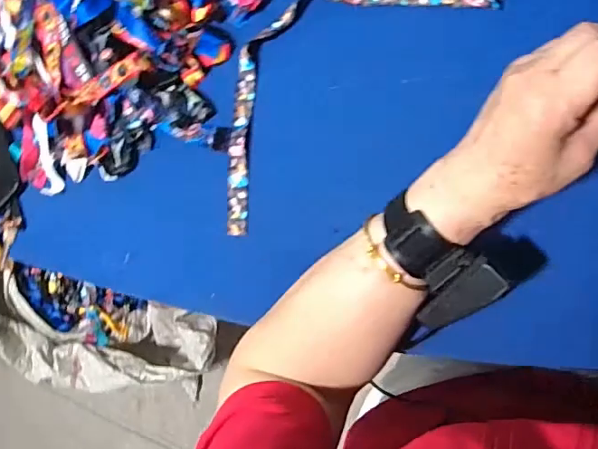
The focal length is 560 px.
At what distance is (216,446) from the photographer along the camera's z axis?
0.339m

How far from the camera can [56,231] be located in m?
0.579

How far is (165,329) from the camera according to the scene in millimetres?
1157

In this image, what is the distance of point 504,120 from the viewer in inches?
11.82

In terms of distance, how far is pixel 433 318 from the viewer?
373 millimetres

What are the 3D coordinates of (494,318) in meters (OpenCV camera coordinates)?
(0.153, 0.079, 0.422)

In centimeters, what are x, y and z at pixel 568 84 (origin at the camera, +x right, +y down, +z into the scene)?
(14.7, -7.2, 27.0)

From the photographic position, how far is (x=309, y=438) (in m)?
0.353

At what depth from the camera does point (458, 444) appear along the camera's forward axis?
1.007ft

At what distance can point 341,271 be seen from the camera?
0.374 meters

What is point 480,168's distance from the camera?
0.320 m
